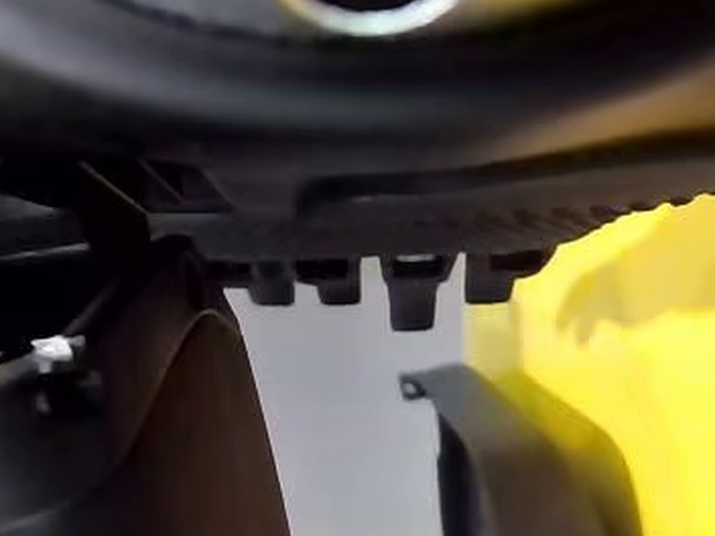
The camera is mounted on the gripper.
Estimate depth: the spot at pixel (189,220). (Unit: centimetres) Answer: 7.9
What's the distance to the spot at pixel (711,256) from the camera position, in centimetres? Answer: 15.0
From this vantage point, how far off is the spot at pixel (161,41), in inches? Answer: 1.9
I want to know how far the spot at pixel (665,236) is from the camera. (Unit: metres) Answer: 0.171
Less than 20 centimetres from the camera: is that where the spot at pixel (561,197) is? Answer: yep
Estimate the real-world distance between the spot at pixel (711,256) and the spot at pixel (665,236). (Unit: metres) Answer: 0.022
